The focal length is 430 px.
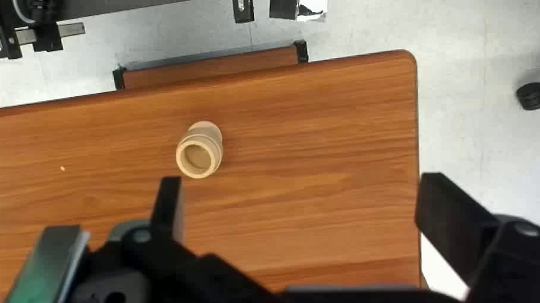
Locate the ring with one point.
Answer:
[196,174]

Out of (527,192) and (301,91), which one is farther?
(527,192)

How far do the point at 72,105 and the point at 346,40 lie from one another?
840 millimetres

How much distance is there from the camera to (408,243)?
53.0cm

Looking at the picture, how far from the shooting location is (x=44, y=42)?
0.526m

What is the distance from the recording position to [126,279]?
0.109 meters

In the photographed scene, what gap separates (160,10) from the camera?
44.30 inches

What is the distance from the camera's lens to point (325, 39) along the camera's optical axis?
1.151m

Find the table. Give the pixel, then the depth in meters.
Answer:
[299, 118], 0.475 meters

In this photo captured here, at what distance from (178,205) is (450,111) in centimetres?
120.5

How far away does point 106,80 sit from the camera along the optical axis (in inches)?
46.60

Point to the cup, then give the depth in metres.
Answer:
[204, 130], 0.438 metres

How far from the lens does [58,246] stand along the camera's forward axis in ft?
0.332

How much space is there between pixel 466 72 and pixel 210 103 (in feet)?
3.041

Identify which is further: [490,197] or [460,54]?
[490,197]

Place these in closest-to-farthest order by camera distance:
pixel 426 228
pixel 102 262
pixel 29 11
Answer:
pixel 102 262 < pixel 426 228 < pixel 29 11

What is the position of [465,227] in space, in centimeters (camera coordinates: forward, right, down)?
(13.7, 5.8, 2.3)

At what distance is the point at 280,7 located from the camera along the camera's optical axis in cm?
45.0

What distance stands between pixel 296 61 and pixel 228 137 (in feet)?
1.961

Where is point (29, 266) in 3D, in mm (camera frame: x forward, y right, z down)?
(96, -55, 26)
